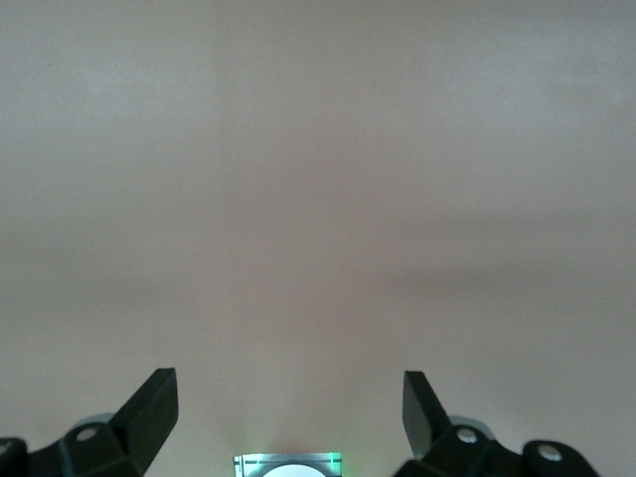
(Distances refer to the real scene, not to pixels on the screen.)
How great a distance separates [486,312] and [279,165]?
40.3 cm

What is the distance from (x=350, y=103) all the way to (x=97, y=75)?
347 millimetres

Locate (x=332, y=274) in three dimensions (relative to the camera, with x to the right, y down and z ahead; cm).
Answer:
(1.8, 5.4, 59.8)

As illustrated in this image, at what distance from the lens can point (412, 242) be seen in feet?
1.931

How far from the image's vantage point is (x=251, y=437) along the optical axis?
2.189 ft

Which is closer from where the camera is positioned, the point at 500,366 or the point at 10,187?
the point at 10,187

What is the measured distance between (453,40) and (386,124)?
0.142 meters

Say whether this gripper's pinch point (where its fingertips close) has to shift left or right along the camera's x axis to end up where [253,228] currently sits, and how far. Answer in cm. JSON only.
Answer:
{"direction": "left", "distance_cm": 8.9}

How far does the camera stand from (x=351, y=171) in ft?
1.837

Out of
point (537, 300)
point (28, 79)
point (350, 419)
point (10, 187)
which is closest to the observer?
point (28, 79)

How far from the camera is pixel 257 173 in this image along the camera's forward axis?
0.556 metres

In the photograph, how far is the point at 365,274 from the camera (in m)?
0.599

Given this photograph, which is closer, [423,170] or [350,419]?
[423,170]

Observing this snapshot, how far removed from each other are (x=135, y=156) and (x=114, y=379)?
0.368 meters

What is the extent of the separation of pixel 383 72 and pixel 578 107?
0.944 feet

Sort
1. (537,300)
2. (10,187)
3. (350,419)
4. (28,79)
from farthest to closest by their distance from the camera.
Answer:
(350,419), (537,300), (10,187), (28,79)

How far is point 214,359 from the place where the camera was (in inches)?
24.71

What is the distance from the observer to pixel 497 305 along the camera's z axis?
2.028 ft

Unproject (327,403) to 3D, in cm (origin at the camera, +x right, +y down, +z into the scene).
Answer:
(1.2, 28.0, 65.4)

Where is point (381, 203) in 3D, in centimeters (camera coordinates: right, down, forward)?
(9.0, -5.5, 57.3)

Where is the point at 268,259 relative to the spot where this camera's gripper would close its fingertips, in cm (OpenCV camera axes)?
(-6.8, -2.9, 42.5)

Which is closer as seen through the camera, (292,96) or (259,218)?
(292,96)

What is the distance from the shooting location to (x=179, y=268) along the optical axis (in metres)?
0.588

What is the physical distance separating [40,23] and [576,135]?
755mm

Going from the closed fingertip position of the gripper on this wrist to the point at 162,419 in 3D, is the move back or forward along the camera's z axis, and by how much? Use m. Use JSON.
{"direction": "back", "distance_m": 0.029}

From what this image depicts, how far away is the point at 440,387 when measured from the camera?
2.139 ft

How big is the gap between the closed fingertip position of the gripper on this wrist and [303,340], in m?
0.471
